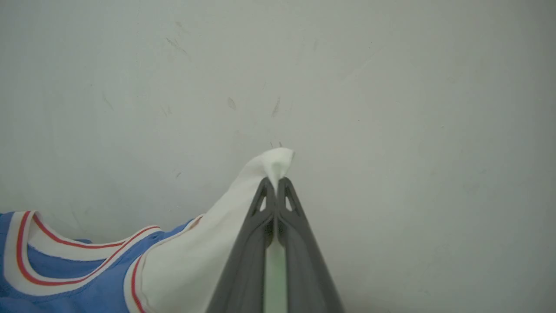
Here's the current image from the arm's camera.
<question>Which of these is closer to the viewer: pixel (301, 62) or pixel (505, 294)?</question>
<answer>pixel (301, 62)</answer>
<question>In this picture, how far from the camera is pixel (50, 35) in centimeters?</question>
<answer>about 31.1 centimetres</answer>
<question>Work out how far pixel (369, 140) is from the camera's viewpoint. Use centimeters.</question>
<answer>about 29.7 centimetres</answer>
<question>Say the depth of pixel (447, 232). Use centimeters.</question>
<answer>about 32.3 centimetres</answer>
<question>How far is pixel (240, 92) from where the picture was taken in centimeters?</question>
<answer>about 30.0 centimetres</answer>
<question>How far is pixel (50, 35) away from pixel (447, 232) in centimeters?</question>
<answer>about 68.5 centimetres</answer>
